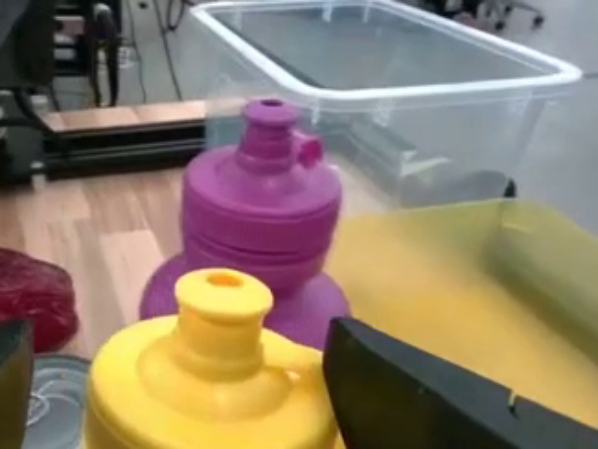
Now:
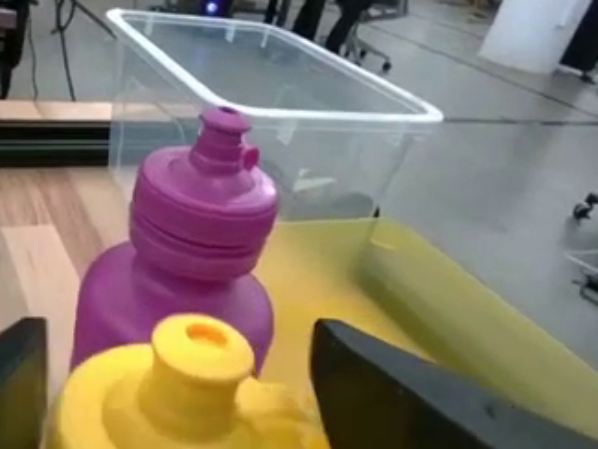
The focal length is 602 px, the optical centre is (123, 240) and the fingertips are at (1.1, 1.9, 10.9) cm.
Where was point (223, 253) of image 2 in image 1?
[278, 258]
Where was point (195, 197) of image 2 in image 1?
[242, 201]
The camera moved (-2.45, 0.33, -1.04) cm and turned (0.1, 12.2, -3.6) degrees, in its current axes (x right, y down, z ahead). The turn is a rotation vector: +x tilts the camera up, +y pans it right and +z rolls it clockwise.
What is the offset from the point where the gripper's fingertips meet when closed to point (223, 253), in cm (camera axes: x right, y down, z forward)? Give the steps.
Match in image 1: (278, 258)
Lens distortion: small
Corrected for the turn = (278, 258) rotated by (-0.1, -12.2, 3.6) degrees = (145, 264)
Shift in x = 145 - 223 = -78 px
Pixels from centre = 145 - 123 = 22 px
Depth = (focal length · move right - pixels from centre · move ahead) / shift = (602 · (-2.45) - 22 · (-1.04)) / (-78) = (-1474.9 - (-22.88)) / (-78) = -1452.02 / (-78) = 18.6 cm
Right of the camera = (x - centre x) · depth / focal length = (223 - 123) · 18.6 / 602 = 3.1 cm
Down from the camera = (y - centre y) · depth / focal length = (253 - 240) · 18.6 / 602 = 0.4 cm
From the fingertips = (right, down, depth) - fingertips = (3.1, 0.4, 18.6) - (1.1, 1.9, 10.9) = (2.0, -1.5, 7.7) cm
If I closed now, would that point be between the fingertips? no
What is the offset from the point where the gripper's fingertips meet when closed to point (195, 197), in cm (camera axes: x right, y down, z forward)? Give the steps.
Match in image 1: (242, 201)
Lens distortion: small
Corrected for the turn = (242, 201) rotated by (-0.1, -12.2, 3.6) degrees = (115, 206)
Shift in x = 115 - 195 = -80 px
Pixels from centre = 115 - 123 = -8 px
Depth = (focal length · move right - pixels from centre · move ahead) / shift = (602 · (-2.45) - (-8) · (-1.04)) / (-80) = (-1474.9 - 8.32) / (-80) = -1483.22 / (-80) = 18.5 cm
Right of the camera = (x - centre x) · depth / focal length = (195 - 123) · 18.5 / 602 = 2.2 cm
Down from the camera = (y - centre y) · depth / focal length = (197 - 240) · 18.5 / 602 = -1.3 cm
From the fingertips = (right, down, depth) - fingertips = (2.2, -1.3, 18.5) - (1.1, 1.9, 10.9) = (1.1, -3.2, 7.6) cm
If I closed now, would that point be between the fingertips? no
